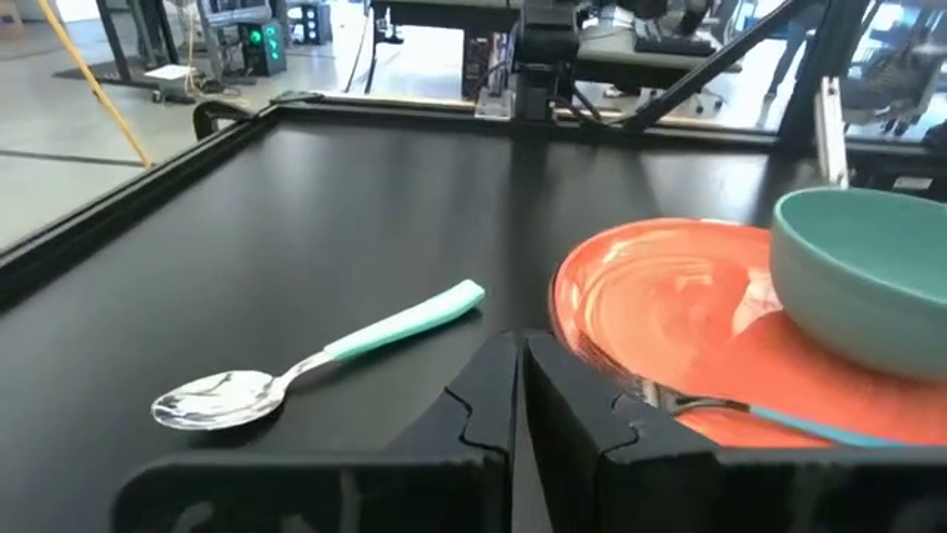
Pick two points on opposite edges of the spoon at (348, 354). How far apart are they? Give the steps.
Actual span ~ 18.0 cm
Opposite edges: (162, 423), (471, 309)
Span in pixels = sqrt((471 - 162)**2 + (423 - 309)**2) = 329 px
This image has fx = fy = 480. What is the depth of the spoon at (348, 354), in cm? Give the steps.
Distance from the camera = focal length * actual span / span in pixels = 480 * 18.0 / 329 = 26.3 cm
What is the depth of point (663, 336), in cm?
29.8
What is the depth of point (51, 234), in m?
0.36
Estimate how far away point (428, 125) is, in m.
0.67
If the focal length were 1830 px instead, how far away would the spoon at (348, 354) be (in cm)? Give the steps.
Distance from the camera = focal length * actual span / span in pixels = 1830 * 18.0 / 329 = 100.1 cm
